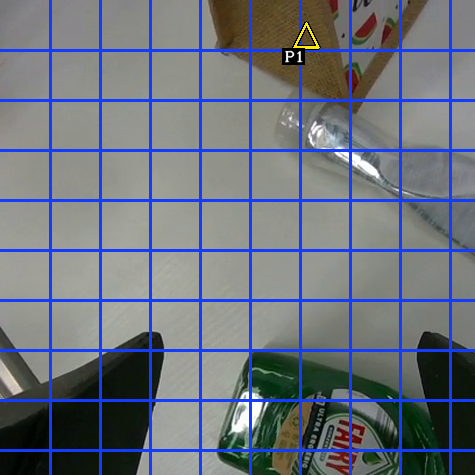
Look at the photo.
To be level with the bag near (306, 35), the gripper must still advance 25 centimetres.
